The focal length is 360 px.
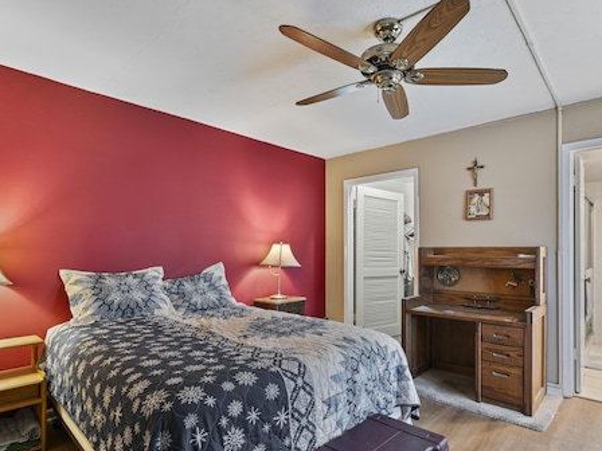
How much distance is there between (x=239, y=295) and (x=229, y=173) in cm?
133

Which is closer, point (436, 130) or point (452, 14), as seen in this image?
point (452, 14)

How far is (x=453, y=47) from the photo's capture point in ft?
7.28

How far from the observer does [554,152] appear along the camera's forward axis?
2.99 meters

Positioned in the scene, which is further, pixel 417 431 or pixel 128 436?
pixel 417 431

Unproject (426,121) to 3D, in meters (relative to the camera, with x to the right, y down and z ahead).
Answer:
(1.24, -1.01, 3.47)

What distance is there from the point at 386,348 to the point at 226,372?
1.04m

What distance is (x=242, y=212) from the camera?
406cm

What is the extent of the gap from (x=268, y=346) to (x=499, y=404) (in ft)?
6.80

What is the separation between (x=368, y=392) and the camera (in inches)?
76.3

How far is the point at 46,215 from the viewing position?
2.88 m

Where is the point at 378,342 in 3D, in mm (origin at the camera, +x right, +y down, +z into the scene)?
(484, 727, 2135)

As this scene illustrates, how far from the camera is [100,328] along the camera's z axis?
7.98 ft

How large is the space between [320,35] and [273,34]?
278 millimetres

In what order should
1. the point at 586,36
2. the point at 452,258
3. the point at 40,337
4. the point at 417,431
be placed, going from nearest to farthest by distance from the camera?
1. the point at 417,431
2. the point at 586,36
3. the point at 40,337
4. the point at 452,258

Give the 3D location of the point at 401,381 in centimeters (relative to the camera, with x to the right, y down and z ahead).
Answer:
(65, 100, 219)

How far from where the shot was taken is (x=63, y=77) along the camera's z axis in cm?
291

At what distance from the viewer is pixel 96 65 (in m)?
2.70

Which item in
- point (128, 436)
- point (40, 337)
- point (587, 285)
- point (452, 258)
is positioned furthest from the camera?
point (587, 285)

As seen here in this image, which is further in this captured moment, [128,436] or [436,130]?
[436,130]

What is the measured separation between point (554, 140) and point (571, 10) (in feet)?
4.87

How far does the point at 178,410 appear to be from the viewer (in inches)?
52.2

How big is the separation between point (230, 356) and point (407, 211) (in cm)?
466
